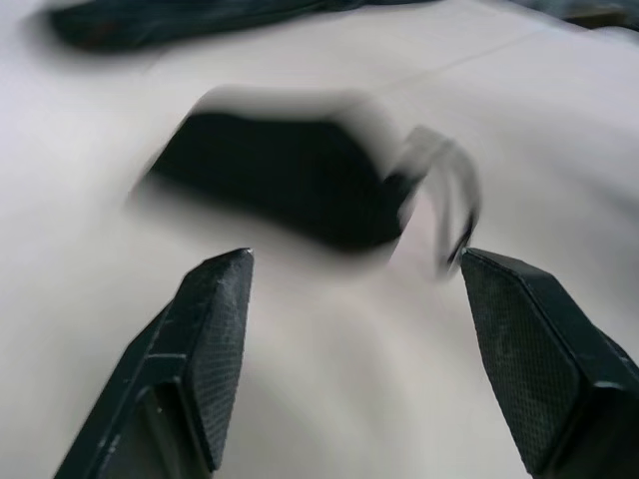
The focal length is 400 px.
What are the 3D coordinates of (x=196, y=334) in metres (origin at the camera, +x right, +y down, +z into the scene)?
(-0.020, 0.015, 0.064)

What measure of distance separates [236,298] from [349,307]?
0.079m

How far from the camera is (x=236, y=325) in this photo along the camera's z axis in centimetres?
8.3

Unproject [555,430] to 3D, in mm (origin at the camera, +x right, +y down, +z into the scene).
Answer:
(37, 30, 62)

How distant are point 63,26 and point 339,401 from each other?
0.316m

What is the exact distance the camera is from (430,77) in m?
0.388

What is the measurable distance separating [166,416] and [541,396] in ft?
0.199

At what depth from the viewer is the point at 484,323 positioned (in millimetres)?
87

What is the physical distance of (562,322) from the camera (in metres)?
0.064

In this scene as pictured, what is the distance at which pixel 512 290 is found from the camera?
7.4cm

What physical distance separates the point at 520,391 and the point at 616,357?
0.018 m

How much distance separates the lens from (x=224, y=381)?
0.236 ft

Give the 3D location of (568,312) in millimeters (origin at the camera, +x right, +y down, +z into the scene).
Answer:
(42, 12, 65)

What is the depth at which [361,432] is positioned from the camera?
117mm

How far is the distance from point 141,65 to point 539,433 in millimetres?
356

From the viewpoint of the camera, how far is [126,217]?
186 mm

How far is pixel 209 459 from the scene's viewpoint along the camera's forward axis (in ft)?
0.217

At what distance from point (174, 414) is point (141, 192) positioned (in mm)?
162
